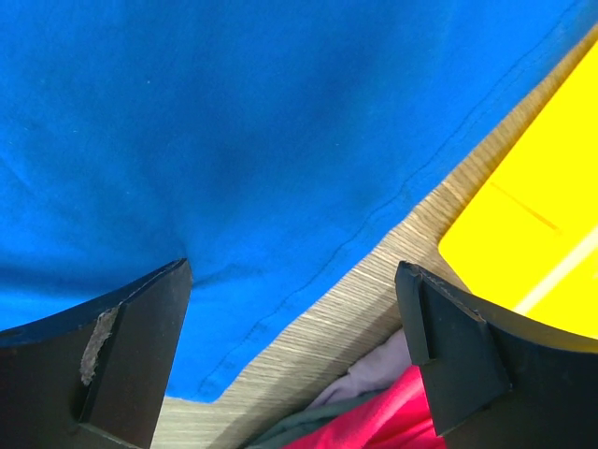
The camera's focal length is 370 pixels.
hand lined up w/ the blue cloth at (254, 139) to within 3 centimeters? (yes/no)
no
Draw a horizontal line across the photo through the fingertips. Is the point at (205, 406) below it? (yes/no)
yes
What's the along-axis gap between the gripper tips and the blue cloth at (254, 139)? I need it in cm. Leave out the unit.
3
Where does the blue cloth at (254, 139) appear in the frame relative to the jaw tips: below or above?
above
